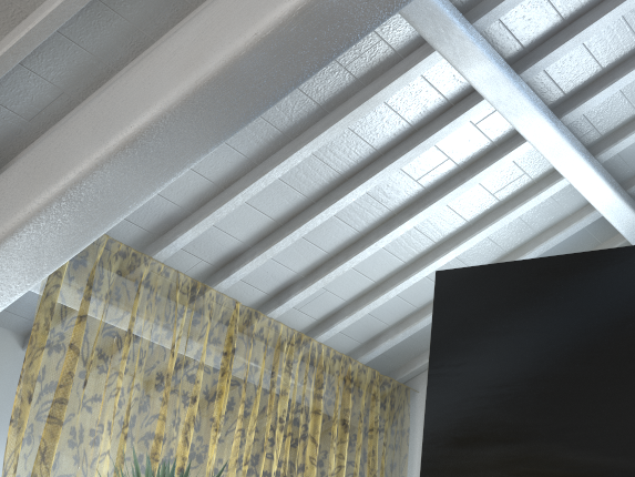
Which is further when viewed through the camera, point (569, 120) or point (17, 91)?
point (569, 120)

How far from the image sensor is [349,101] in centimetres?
420

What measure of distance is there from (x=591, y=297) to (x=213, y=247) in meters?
1.85

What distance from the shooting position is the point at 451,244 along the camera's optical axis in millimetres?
5202

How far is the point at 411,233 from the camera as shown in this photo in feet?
16.7

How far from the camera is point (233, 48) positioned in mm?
3106

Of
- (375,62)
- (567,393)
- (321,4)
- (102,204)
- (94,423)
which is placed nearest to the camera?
(321,4)

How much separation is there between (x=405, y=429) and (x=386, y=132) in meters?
9.84

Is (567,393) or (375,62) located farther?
(375,62)

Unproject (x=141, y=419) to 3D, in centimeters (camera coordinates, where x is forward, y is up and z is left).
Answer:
(1090, -196, 191)

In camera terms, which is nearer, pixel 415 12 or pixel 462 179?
pixel 415 12

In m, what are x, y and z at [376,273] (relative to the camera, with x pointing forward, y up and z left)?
(5.30, -0.18, -0.32)

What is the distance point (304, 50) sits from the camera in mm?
3158

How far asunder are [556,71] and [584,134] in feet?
1.75

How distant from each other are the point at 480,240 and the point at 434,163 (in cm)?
68

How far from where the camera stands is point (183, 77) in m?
3.20

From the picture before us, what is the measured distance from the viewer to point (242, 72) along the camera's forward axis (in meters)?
3.17

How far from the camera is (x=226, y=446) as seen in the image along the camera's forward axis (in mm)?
11349

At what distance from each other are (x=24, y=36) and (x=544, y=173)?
2689 mm

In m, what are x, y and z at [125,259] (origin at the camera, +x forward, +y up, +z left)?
(10.67, -0.21, 2.06)

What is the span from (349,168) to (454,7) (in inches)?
40.5

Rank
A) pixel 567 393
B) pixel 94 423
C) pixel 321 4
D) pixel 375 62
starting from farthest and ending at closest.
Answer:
pixel 94 423, pixel 375 62, pixel 567 393, pixel 321 4

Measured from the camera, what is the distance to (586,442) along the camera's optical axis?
3.61m
